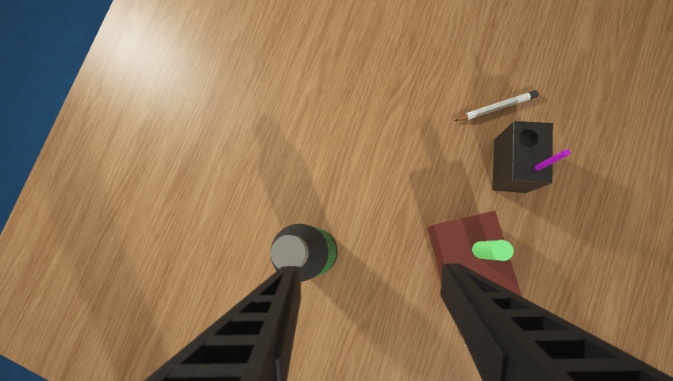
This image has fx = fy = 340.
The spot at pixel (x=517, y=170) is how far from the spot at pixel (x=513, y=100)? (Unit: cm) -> 11 centimeters
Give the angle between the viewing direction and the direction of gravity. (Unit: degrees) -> 12 degrees
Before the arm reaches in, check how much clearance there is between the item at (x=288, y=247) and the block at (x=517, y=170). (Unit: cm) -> 19 centimeters
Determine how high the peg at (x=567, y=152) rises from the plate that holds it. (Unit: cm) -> 5 centimeters
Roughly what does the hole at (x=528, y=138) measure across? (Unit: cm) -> 2 centimeters
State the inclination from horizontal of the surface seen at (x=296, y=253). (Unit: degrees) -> 0 degrees
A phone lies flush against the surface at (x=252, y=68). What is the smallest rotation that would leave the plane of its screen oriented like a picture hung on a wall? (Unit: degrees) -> 90 degrees
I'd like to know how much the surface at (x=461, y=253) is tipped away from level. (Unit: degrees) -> 0 degrees
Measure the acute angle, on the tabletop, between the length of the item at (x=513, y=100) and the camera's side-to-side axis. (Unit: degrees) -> 17 degrees
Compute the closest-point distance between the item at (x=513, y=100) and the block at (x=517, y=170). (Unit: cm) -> 3 centimeters
